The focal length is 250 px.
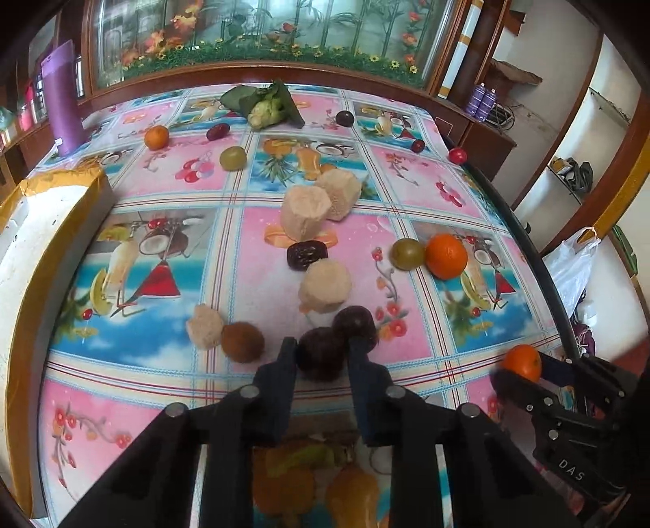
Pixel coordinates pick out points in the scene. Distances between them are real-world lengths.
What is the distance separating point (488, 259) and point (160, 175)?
341 mm

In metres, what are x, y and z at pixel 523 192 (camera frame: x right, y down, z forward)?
(0.959, -0.416, 0.838)

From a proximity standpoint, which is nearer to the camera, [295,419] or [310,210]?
[295,419]

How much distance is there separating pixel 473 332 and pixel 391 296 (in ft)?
0.242

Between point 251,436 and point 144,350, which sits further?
point 144,350

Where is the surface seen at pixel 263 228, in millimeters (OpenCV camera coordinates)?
(-42, -37, 177)

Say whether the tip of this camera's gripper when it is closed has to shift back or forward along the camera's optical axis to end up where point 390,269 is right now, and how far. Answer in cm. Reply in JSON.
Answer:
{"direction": "forward", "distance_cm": 4.8}

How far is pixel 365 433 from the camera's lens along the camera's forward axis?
0.066m

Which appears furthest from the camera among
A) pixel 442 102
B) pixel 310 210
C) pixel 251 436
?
pixel 442 102

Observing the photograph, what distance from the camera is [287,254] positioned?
155 mm

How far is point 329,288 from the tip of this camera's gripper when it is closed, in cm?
3.2

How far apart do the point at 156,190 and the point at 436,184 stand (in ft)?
1.024

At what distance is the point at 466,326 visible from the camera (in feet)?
0.532

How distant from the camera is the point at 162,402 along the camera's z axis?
0.100 meters

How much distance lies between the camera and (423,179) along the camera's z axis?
272 mm

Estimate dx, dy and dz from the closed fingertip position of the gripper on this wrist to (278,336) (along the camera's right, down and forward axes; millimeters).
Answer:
(-24, -3, 5)

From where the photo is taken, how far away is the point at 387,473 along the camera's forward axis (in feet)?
0.329

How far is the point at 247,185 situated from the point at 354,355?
0.172 metres

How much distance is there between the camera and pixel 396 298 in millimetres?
165

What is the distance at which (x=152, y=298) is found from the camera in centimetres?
13.1

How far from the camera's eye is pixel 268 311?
0.143m

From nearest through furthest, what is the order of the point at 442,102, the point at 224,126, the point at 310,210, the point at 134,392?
the point at 134,392 → the point at 310,210 → the point at 224,126 → the point at 442,102

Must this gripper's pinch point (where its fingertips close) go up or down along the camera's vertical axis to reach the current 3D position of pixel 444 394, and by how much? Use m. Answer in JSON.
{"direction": "down", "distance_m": 0.036}

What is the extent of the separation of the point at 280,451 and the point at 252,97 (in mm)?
356

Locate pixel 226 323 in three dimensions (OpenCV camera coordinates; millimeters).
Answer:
(-53, 25, 133)

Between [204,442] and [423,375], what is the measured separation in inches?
4.94

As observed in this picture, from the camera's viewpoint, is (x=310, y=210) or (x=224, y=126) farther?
(x=224, y=126)
